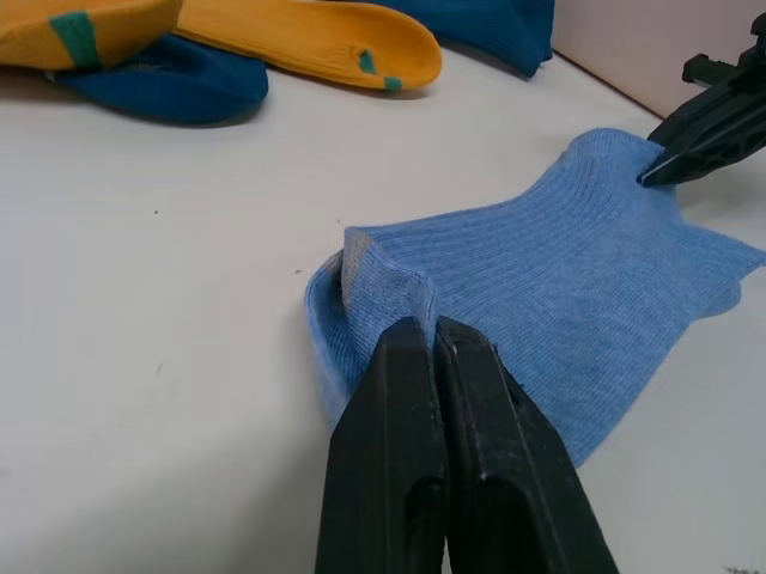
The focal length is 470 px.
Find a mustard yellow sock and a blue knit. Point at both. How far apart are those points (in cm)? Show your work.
Mustard yellow sock: pixel (347, 42), depth ≈ 26.0 cm
Blue knit: pixel (583, 274), depth ≈ 15.8 cm
Gap across the image ≈ 15.7 cm
Depth gap = 26.0 − 15.8 = 10.2 cm
Distance = √(gap across the image² + depth gap²) = √(15.7² + 10.2²) = 18.7 cm
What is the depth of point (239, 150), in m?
0.184
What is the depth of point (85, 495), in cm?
8.8
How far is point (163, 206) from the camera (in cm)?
14.9
